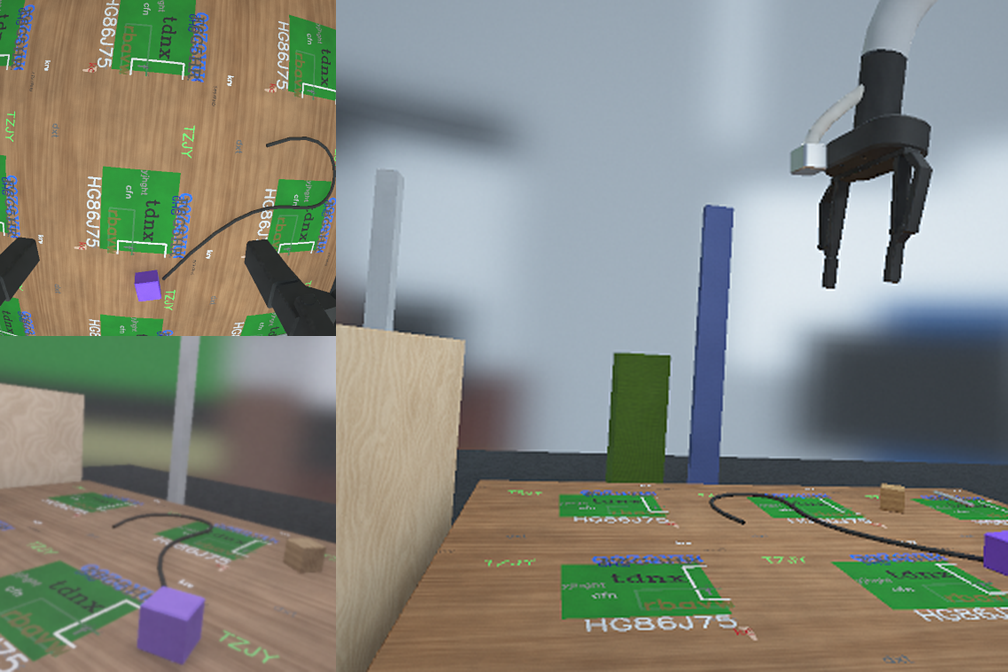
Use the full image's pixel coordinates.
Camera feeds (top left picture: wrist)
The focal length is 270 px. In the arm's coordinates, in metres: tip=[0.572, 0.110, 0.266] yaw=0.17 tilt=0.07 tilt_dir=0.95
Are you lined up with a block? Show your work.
Block: pixel (147, 285)
Spot straight below the gripper: (144, 160)
Offset right in the picture ≈ -0.002 m
Offset up in the picture ≈ -0.193 m
Picture right, in the arm's axes = (cos(yaw), sin(yaw)) = (cos(0.17), sin(0.17)) = (0.986, 0.169)
Picture up, in the arm's axes = (-sin(yaw), cos(yaw)) = (-0.169, 0.986)
Move = offset right * picture right + offset up * picture up = -0.002 * (0.986, 0.169) + (-0.193) * (-0.169, 0.986) = (0.031, -0.191) m
Goal = tip + move = (0.572, 0.110) + (0.031, -0.191) = (0.603, -0.081) m
Length of the move = sqrt(0.031^2 + (-0.191)^2) = 0.193 m
Lined up (within 0.02 m)? 0.193 >= 0.02, so no
